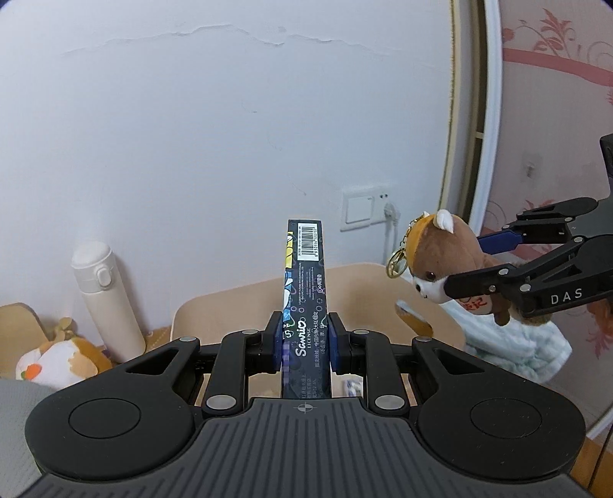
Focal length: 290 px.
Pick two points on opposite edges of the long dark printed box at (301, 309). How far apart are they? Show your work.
True size ≈ 1.9 cm
Edge pixels: (284, 309), (326, 309)
Size in pixels = 326 − 284 = 42 px
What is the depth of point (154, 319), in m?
0.425
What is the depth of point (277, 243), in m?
0.513
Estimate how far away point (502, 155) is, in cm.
60.0
